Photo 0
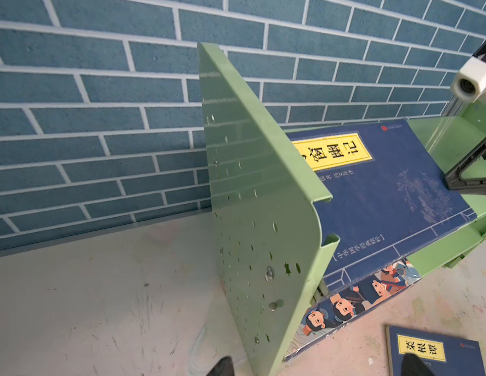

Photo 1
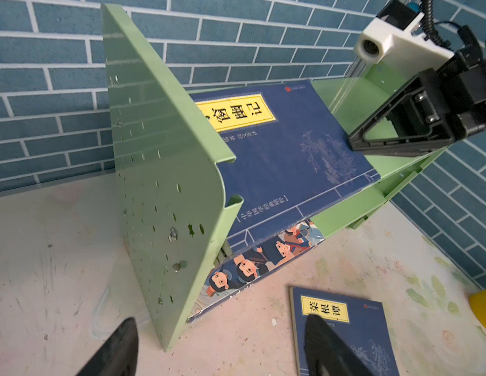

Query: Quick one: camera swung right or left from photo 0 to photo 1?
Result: Right
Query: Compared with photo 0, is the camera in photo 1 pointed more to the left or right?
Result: Right
